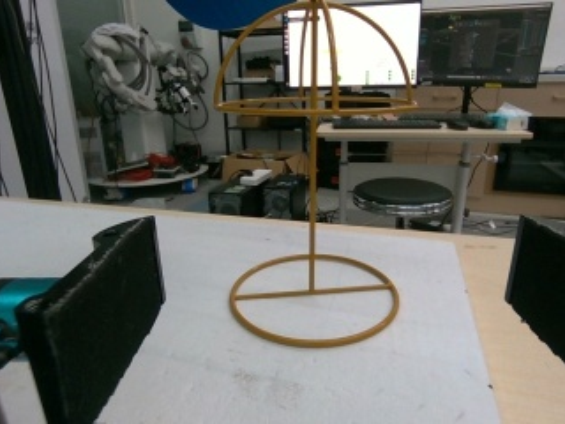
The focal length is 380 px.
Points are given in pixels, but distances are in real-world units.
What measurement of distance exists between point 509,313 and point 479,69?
1.600m

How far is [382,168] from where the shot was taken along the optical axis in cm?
189.2

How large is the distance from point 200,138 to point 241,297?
339.8 centimetres

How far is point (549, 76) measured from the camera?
6.925 ft

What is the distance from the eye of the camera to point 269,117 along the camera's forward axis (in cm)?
315.8

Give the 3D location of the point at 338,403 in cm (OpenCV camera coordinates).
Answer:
(3.6, 12.4, 24.6)

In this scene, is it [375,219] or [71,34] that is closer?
[375,219]

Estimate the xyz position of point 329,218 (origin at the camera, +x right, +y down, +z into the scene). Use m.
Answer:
(0.279, 0.037, 2.270)

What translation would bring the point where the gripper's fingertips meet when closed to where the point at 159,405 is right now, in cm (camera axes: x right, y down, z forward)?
(-9.2, 11.8, 13.8)

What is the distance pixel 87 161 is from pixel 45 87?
1.559 metres

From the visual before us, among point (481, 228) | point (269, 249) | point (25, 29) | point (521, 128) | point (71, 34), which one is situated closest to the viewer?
point (269, 249)

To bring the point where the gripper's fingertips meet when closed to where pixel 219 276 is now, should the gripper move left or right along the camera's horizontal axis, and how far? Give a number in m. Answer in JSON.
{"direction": "left", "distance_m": 0.078}

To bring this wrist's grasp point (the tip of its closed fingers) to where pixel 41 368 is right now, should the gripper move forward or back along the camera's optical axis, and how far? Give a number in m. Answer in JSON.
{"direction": "back", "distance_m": 0.056}

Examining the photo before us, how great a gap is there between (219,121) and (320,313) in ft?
10.936

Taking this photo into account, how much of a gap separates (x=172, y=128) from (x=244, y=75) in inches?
31.79

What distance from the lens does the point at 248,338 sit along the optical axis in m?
0.312

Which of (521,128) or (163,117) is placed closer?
(521,128)

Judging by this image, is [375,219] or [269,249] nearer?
[269,249]

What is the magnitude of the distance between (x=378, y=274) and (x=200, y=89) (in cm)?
318.0

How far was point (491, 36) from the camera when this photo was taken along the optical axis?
1574 millimetres

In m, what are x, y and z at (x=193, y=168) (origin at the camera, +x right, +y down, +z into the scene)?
(-0.733, -0.357, 3.184)

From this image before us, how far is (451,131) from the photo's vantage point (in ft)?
4.665

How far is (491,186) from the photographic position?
7.934 ft

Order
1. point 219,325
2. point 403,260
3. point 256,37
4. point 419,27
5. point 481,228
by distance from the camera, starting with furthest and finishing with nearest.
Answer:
point 256,37 > point 481,228 > point 419,27 > point 403,260 > point 219,325

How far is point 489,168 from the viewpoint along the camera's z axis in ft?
7.733

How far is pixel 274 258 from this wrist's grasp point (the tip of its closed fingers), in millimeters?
343

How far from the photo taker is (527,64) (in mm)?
1545
